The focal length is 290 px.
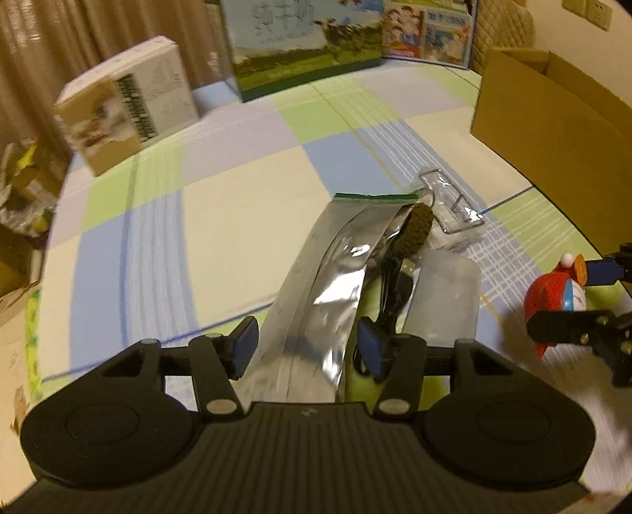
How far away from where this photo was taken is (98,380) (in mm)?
59

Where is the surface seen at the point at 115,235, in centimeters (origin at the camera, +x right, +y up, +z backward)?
(-21.1, 1.8, -27.2)

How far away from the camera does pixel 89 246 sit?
0.268 m

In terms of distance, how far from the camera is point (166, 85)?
0.314m

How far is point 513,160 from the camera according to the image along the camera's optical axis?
28.5 centimetres

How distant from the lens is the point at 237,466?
1.67 inches

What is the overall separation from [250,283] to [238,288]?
0.41 inches

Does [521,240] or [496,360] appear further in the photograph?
[521,240]

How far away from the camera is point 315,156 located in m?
0.313

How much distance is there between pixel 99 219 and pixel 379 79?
1.522 feet

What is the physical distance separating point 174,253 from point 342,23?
41.4cm

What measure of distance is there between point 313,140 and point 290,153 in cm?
3.5

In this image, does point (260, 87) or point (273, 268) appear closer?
point (273, 268)

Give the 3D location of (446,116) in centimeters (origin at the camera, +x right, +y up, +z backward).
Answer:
(19.1, 19.0, -35.2)

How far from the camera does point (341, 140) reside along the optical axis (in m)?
0.327

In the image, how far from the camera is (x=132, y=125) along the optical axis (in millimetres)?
325

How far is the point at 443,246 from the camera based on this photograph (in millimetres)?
202

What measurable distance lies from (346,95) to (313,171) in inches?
7.24

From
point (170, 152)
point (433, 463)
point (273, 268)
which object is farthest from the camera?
point (170, 152)

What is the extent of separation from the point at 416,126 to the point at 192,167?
0.928ft

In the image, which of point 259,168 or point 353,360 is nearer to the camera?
point 353,360

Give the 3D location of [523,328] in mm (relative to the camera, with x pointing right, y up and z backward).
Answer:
(172, -61, -186)

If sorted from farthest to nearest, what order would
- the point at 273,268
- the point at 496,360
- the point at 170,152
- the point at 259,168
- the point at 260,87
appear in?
the point at 260,87 > the point at 170,152 > the point at 259,168 > the point at 273,268 > the point at 496,360
